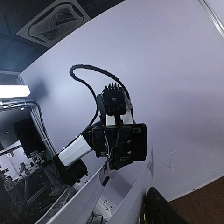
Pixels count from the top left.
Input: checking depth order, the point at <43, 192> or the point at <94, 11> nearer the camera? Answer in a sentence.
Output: Of the point at <43, 192> and the point at <94, 11>, nearest the camera position is the point at <94, 11>.
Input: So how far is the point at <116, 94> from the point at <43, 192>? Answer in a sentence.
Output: The real-world distance between the point at <116, 94> and the point at <43, 192> is approximately 392.1cm.
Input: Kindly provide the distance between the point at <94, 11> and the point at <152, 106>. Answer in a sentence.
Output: The distance from the point at <94, 11> to the point at <152, 106> is 220.3cm.
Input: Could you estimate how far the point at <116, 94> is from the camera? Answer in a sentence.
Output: The estimated depth of the point at <116, 94> from the camera is 25.1cm.
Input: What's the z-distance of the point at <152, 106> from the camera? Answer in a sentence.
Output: The distance from the camera to the point at <152, 106> is 65.8cm.
